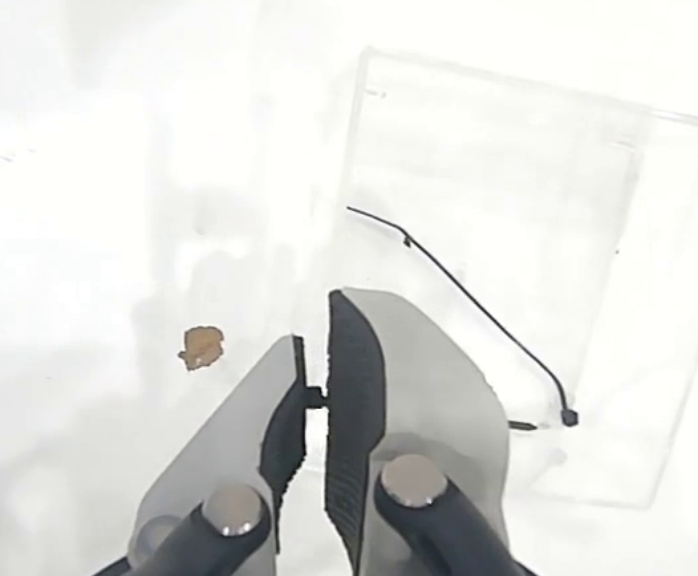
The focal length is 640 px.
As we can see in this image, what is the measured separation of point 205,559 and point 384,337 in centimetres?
4.5

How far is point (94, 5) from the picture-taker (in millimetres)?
164

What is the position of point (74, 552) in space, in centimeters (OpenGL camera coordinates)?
(-8.2, -8.0, -19.1)

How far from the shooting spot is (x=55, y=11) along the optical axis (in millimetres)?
162

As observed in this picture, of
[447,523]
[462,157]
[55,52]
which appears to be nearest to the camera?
[447,523]

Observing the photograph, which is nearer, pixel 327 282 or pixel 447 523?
pixel 447 523

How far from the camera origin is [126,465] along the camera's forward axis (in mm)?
189

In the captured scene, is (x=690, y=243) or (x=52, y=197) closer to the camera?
(x=52, y=197)

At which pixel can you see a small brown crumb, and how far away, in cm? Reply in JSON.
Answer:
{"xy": [203, 347], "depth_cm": 18.6}

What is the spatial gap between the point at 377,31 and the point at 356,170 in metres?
0.038

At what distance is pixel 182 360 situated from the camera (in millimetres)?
186

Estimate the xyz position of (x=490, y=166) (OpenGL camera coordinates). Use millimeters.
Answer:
(39, 34, -189)

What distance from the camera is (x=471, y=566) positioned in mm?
76

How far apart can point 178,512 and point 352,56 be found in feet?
0.431

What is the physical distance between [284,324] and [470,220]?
62 mm

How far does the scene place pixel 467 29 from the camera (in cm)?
18.0

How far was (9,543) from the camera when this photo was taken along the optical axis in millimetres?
187

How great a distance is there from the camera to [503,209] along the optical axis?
19.2cm
